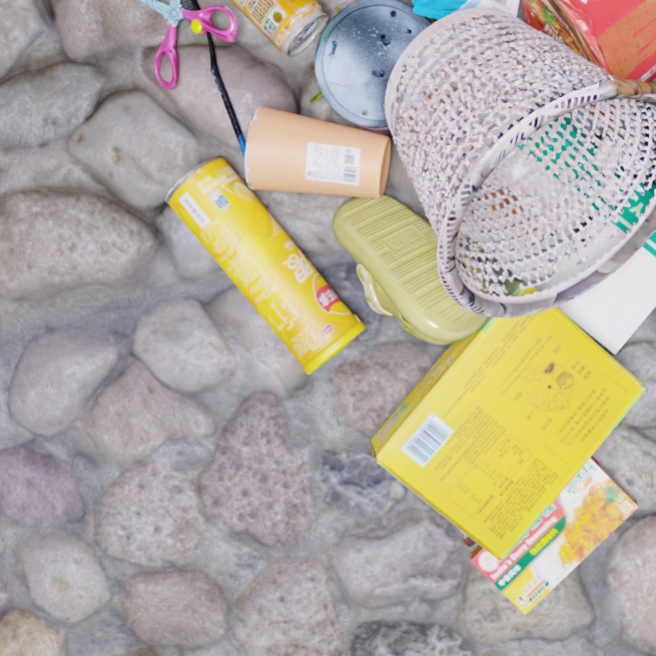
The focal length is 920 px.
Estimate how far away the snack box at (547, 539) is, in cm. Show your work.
Opposite edges: (495, 586), (611, 477)
Physical size parallel to the image plane ≈ 15.5 cm
Size in pixels = √((611 - 495)² + (586 - 477)²) = 159 px
Distance = focal length · physical size / size in pixels = 920 · 15.5 / 159 = 89.7 cm
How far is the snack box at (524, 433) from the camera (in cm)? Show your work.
Opposite edges: (580, 327), (430, 506)
Physical size parallel to the image plane ≈ 21.6 cm
Size in pixels = √((580 - 430)² + (506 - 327)²) = 234 px
Distance = focal length · physical size / size in pixels = 920 · 21.6 / 234 = 84.9 cm
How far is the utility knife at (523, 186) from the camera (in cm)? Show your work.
Opposite edges: (552, 119), (552, 261)
Physical size parallel to the image plane ≈ 13.6 cm
Size in pixels = 261 - 119 = 142 px
Distance = focal length · physical size / size in pixels = 920 · 13.6 / 142 = 88.1 cm
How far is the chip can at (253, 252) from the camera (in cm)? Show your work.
Opposite edges: (190, 171), (338, 352)
Physical size parallel to the image plane ≈ 22.1 cm
Size in pixels = √((338 - 190)² + (352 - 171)²) = 234 px
Distance = focal length · physical size / size in pixels = 920 · 22.1 / 234 = 86.9 cm
